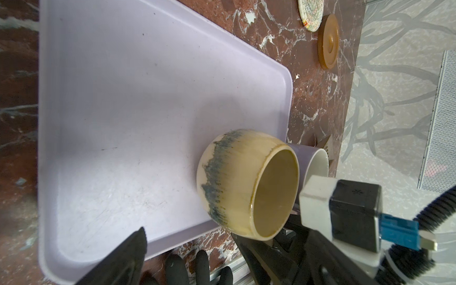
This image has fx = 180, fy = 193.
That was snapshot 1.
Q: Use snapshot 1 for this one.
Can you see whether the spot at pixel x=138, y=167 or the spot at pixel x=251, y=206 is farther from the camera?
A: the spot at pixel x=138, y=167
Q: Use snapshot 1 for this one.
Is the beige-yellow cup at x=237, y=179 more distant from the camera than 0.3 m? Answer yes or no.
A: no
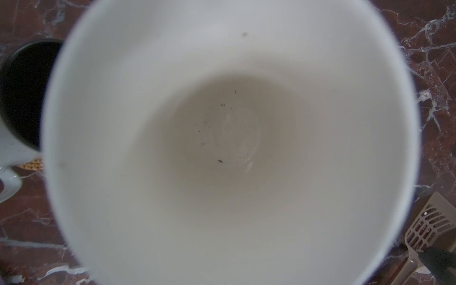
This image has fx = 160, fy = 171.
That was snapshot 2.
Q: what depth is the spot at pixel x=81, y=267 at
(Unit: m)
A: 0.246 m
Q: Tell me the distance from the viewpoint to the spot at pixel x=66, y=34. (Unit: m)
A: 0.232 m
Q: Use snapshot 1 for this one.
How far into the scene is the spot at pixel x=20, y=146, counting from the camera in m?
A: 0.111 m
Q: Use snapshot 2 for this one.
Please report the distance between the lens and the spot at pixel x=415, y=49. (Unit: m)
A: 0.278 m
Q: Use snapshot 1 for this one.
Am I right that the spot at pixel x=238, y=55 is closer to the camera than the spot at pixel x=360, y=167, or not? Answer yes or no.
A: yes
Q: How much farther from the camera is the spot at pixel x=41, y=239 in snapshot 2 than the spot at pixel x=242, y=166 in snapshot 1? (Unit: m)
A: 0.093 m
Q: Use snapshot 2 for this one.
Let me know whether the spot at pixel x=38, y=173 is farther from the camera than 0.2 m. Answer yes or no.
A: yes
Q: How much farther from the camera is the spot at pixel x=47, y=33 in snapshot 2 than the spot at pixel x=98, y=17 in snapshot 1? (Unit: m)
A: 0.105 m
